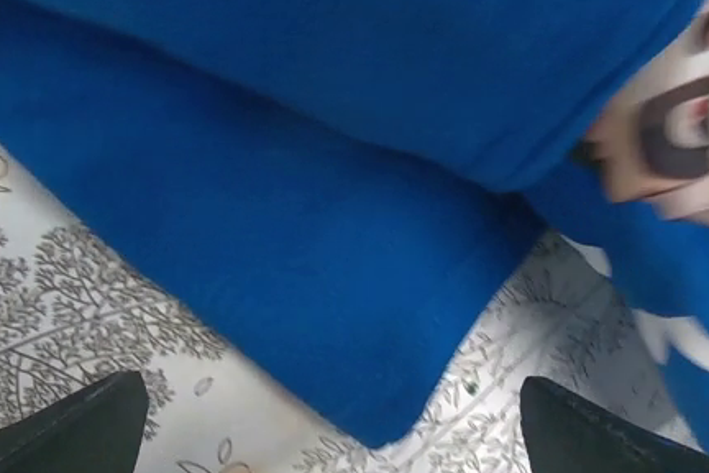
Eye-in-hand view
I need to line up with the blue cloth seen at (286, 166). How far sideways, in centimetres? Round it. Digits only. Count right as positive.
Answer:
-1
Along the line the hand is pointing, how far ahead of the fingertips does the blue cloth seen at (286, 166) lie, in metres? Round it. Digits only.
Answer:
0.05
